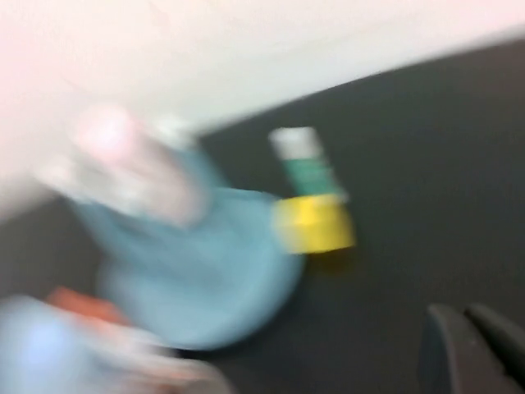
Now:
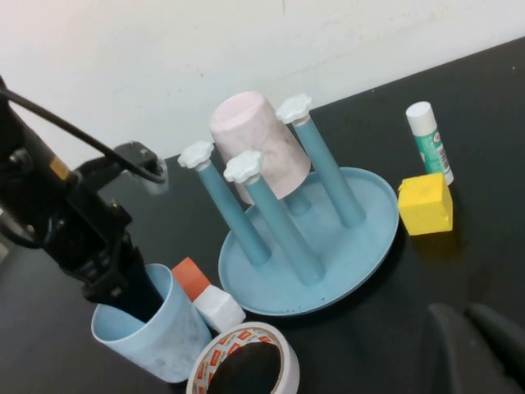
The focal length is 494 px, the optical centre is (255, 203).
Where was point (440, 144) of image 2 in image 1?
[327, 167]
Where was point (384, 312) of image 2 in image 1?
[284, 332]
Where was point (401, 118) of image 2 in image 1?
hidden
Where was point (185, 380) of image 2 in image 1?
out of view
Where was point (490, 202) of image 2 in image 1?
[377, 217]
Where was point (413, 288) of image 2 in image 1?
[310, 305]
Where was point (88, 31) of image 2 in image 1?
out of view
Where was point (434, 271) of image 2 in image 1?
[329, 287]
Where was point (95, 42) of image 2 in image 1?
out of view
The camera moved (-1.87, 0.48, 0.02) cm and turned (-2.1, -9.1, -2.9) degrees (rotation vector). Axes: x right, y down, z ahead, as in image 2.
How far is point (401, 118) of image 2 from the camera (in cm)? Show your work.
Same point in image 1: hidden, so can't triangulate
Depth by eye ≈ 52.1 cm
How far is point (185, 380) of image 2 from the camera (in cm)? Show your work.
Same point in image 1: out of view, so can't triangulate
Depth by eye ≈ 40.2 cm
